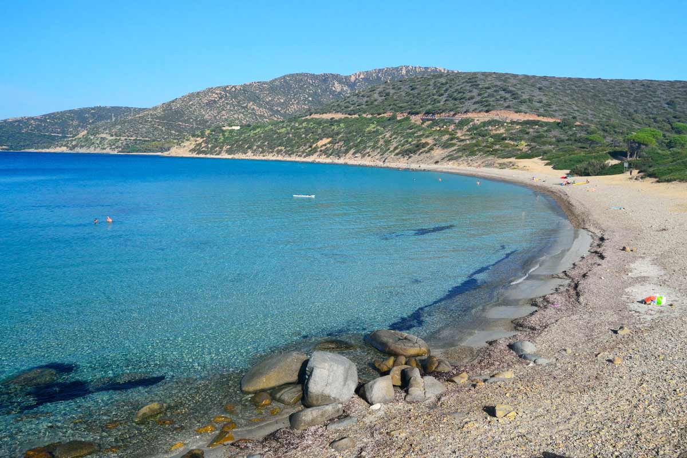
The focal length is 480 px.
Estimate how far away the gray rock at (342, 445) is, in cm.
682.8
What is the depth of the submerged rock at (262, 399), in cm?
844.5
